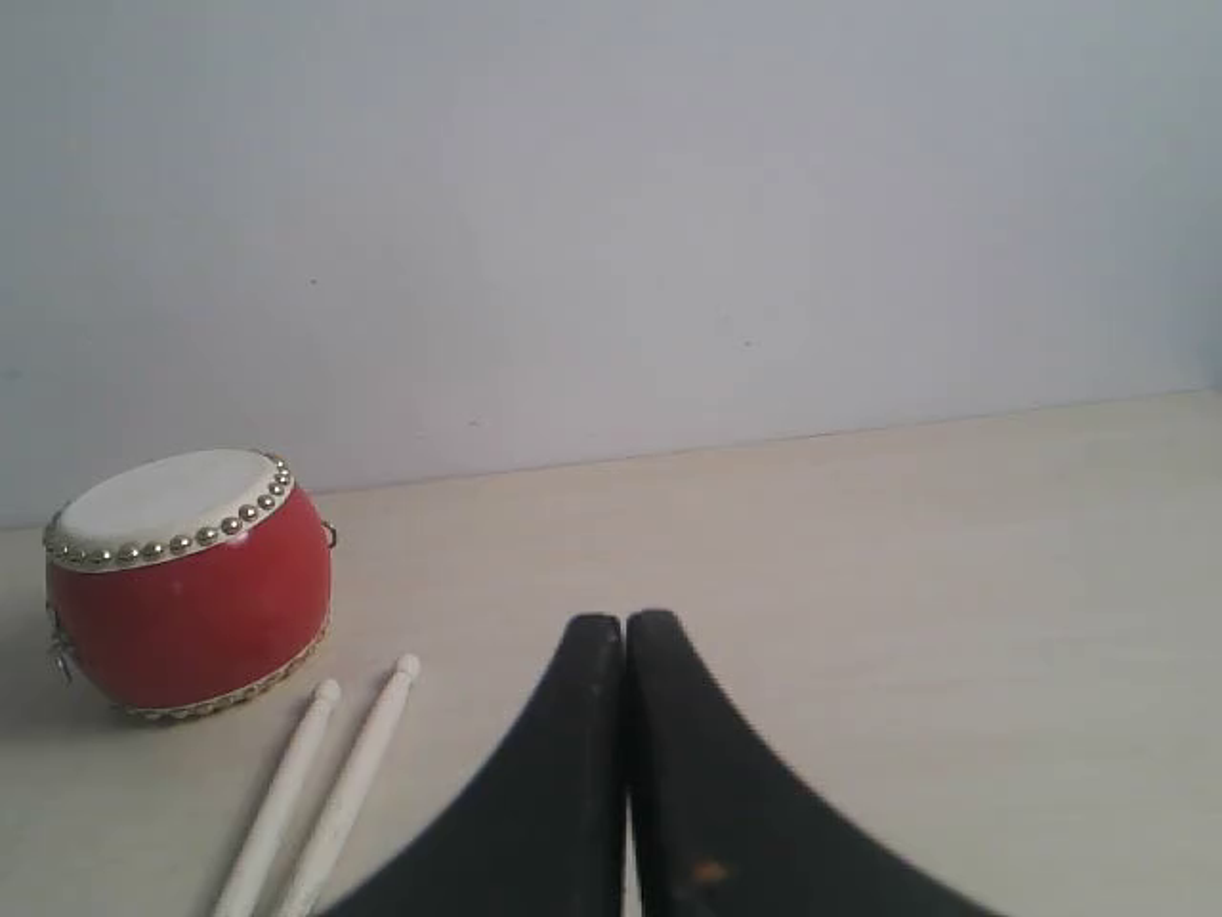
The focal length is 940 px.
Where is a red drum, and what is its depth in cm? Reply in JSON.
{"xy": [188, 568], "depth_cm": 45.7}
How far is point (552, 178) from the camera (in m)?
0.62
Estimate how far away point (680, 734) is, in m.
0.09
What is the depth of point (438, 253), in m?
0.65
